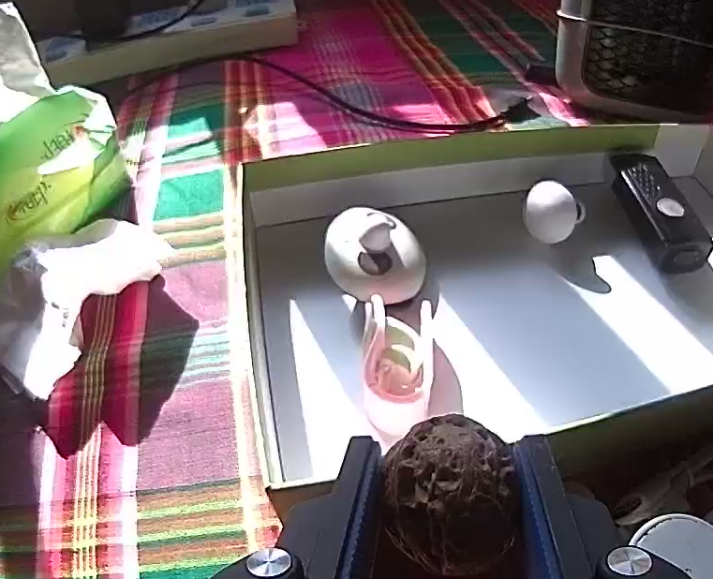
camera range to the white power strip at <184, 28>: 39.6 centimetres.
dist the white power strip at <184, 28> to the shallow white box at <295, 417>: 33.7 centimetres.
pixel <312, 517> camera depth: 9.0 centimetres.
distance the dark wrinkled walnut at <450, 493> to pixel <516, 328>: 12.2 centimetres.
